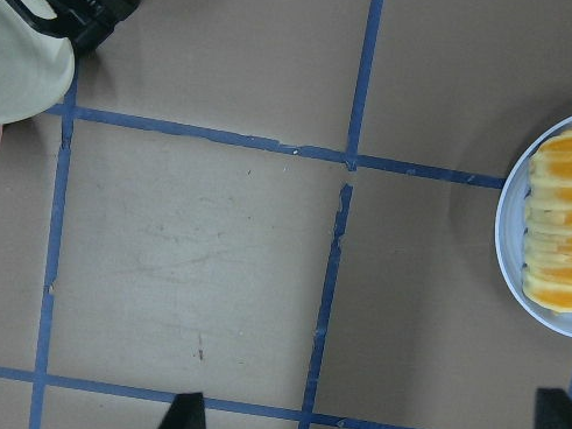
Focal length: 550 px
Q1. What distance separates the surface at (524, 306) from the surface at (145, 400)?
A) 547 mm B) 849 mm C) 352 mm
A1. C

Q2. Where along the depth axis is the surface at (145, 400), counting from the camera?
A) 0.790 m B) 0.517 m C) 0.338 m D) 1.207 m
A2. B

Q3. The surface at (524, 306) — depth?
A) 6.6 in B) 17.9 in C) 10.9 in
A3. B

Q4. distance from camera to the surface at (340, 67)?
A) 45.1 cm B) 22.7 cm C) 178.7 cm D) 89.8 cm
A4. A

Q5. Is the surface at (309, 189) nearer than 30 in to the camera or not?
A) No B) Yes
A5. B

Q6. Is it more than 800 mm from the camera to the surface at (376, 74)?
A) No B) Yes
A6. A

